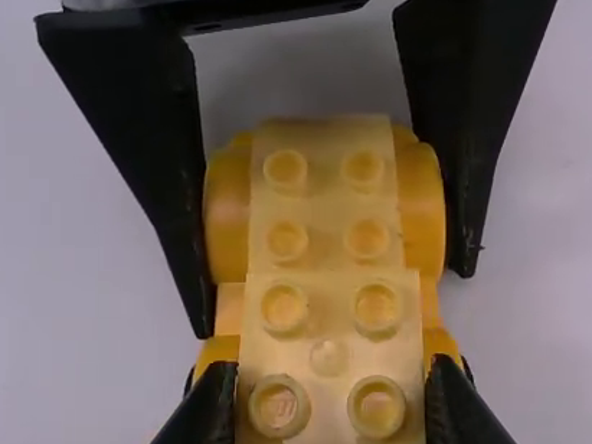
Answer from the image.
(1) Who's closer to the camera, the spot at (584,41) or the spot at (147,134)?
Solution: the spot at (147,134)
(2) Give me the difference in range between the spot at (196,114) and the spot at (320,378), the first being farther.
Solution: 0.023 m
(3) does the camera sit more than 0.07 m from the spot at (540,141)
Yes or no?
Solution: yes
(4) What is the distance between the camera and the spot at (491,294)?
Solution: 0.149 m
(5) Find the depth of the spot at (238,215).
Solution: 0.121 m
